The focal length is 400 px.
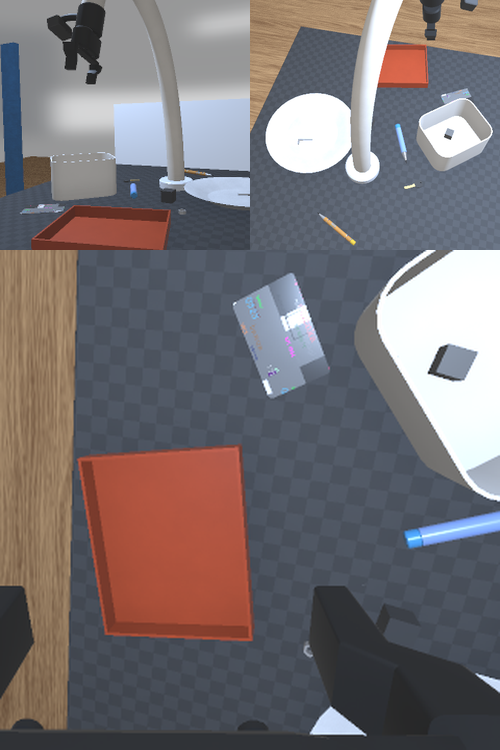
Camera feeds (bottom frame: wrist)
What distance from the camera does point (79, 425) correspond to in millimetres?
377

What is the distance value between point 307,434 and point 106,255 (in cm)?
23.7

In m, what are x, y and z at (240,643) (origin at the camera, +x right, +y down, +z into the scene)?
(-0.012, 0.147, 0.418)

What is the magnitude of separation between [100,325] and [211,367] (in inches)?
4.34

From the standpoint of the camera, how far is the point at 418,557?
1.243 feet

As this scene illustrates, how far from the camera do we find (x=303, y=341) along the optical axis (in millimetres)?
342

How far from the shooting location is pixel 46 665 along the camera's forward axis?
4.369ft

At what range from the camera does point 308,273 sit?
0.330 metres

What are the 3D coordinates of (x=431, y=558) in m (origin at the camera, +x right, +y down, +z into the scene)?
(0.157, 0.051, 0.378)

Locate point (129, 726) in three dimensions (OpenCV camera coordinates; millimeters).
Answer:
(-142, 264, 459)

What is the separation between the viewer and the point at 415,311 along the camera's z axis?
0.329 m

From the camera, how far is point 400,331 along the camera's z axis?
0.333m

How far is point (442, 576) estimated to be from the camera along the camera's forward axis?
0.381 meters

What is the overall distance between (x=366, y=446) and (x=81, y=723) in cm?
44.7

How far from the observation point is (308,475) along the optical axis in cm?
37.0
